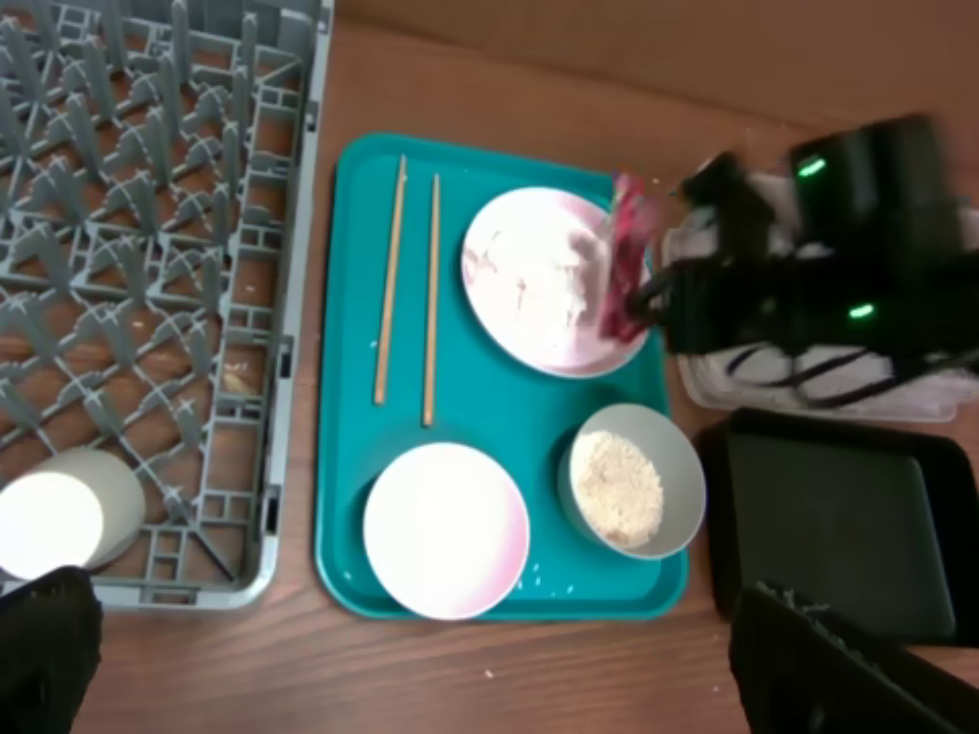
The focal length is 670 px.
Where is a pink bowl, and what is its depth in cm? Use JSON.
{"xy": [445, 527], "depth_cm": 48.1}
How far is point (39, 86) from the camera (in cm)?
50.8
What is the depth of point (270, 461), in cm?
39.7
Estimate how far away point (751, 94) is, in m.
0.736
